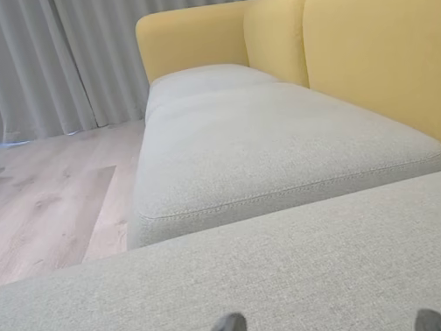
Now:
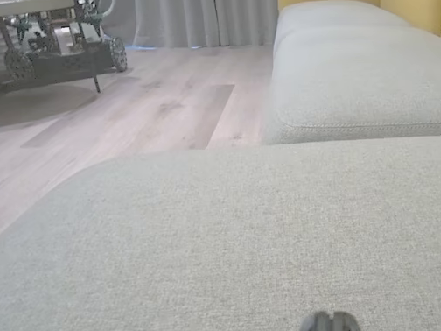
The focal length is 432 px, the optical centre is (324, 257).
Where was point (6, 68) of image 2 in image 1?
out of view
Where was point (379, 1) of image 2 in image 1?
[247, 60]
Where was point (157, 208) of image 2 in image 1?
out of view
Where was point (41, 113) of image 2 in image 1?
out of view
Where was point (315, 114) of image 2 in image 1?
[177, 200]
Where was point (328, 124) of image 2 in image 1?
[193, 209]
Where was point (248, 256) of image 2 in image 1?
out of view
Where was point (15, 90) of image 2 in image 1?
out of view
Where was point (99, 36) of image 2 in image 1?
out of view
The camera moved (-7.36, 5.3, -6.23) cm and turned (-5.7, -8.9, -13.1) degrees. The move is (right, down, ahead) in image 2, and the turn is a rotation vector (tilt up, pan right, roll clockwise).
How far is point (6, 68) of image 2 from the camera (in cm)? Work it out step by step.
In image 1: out of view, so can't triangulate
Depth ~ 252.3 cm
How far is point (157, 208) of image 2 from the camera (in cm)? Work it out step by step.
In image 1: out of view, so can't triangulate
Depth ~ 38.5 cm
